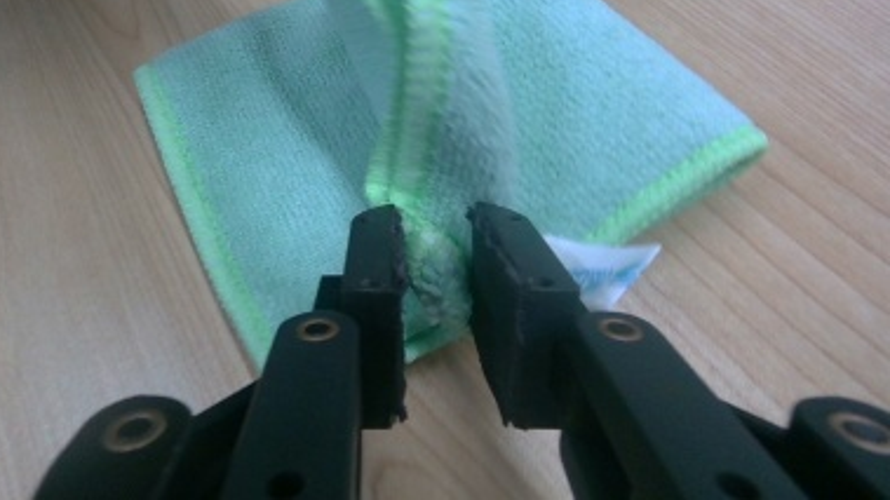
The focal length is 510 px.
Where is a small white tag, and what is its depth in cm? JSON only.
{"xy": [604, 268], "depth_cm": 9.6}
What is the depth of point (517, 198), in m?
0.11
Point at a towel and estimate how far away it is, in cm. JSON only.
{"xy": [449, 83], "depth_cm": 9.3}
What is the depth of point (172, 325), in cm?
13.3
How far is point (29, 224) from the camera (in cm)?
15.4
